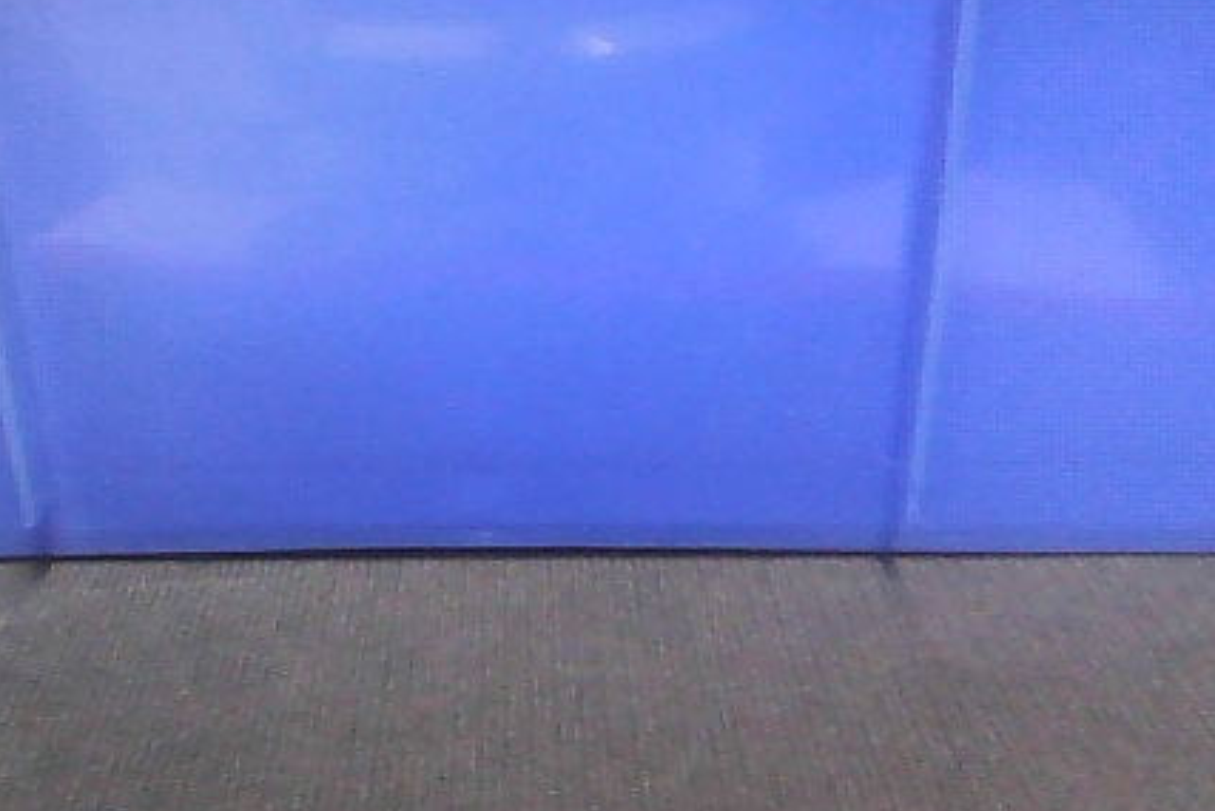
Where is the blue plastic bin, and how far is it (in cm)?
(755, 126), 27.4 cm
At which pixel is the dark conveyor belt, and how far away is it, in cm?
(963, 769), 25.7 cm
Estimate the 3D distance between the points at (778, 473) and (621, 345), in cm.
4.7
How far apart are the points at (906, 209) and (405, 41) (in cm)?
10.5
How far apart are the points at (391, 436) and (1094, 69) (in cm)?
16.3
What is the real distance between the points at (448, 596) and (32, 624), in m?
0.09
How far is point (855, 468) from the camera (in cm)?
30.8
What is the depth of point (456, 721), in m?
0.28
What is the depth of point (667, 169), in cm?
27.7
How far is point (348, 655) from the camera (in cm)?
29.3
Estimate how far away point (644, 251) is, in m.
0.28
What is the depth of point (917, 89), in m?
0.27
